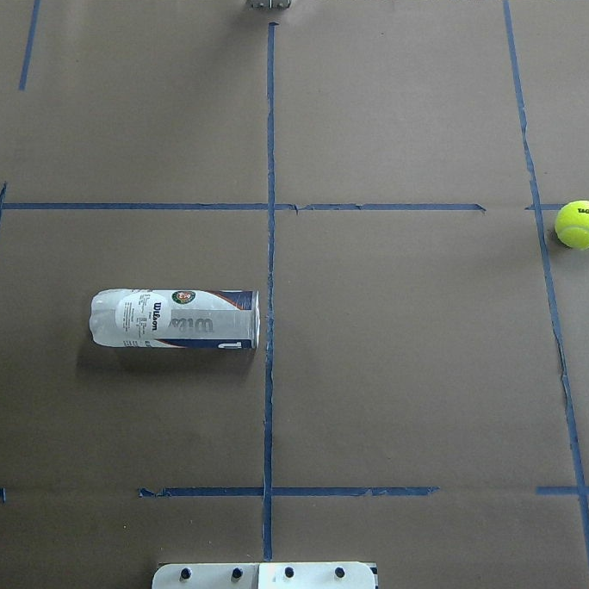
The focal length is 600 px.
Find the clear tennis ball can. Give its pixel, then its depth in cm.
(120, 317), 76.2 cm
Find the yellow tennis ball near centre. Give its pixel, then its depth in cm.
(582, 224), 82.4 cm
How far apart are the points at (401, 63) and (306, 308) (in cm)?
45.3
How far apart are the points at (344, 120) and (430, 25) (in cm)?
24.6
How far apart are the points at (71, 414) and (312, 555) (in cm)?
35.5
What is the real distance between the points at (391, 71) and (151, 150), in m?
0.409
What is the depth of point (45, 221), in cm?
88.9
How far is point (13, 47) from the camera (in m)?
0.995
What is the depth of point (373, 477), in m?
0.763
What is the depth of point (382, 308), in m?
0.846
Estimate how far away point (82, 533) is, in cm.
73.6
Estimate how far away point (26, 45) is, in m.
0.994
